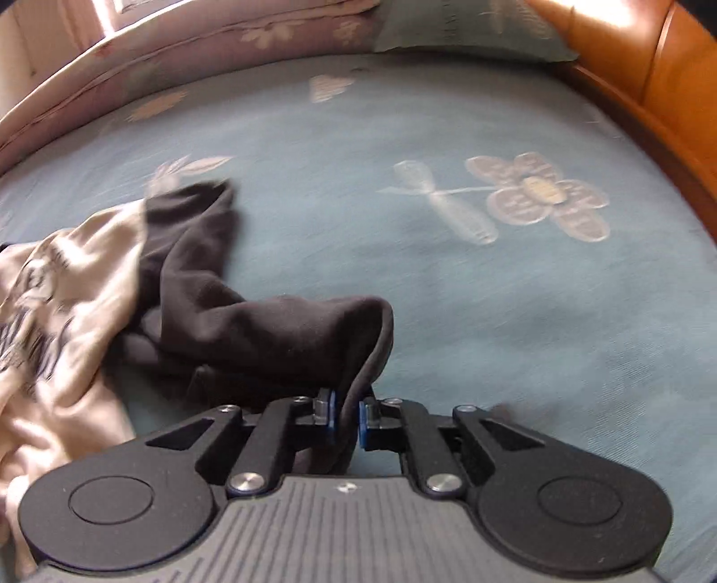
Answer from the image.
Please tell me the depth of the spot at pixel [123, 437] as seen from the camera. [centimeters] Answer in JSON.
Answer:
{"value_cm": 16.3}
Please tell me the depth of the spot at pixel [189, 220] as seen from the camera. [centimeters] Answer in JSON.
Answer:
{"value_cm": 26.9}
Please tell me the depth of the spot at pixel [290, 81] as seen from the camera. [centimeters] Answer in JSON.
Answer:
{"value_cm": 49.4}
Please tell me the depth of the spot at pixel [490, 234] as seen from the camera. [centimeters] Answer in JSON.
Answer:
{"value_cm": 25.5}
Please tell me the depth of the spot at pixel [543, 95] as seen from the camera. [centimeters] Answer in JSON.
Answer:
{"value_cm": 43.6}
